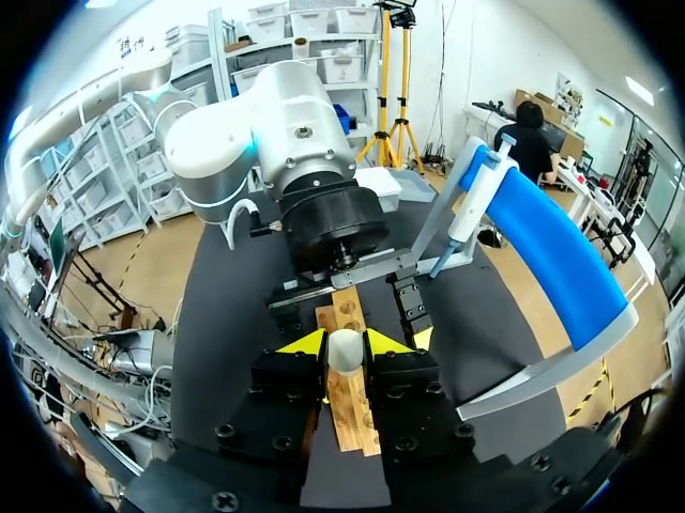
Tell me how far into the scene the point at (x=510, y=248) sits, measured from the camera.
That's 147.6 cm.
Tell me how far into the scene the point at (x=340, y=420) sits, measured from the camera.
That's 24.5 cm.
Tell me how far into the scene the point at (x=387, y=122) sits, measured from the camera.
That's 203.8 cm.
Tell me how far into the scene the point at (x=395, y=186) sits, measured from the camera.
That's 52.7 cm.
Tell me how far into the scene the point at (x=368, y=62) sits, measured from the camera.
That's 148.9 cm.
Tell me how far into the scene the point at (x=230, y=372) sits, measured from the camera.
That's 30.0 cm.
